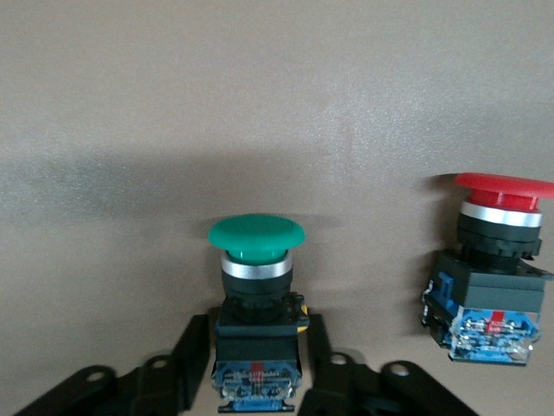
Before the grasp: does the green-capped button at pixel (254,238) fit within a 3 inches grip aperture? Yes
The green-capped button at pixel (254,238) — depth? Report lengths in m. 0.125 meters
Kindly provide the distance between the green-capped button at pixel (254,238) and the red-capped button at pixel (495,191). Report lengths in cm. 9.4 centimeters
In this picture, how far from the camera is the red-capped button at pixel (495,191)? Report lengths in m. 0.127 meters
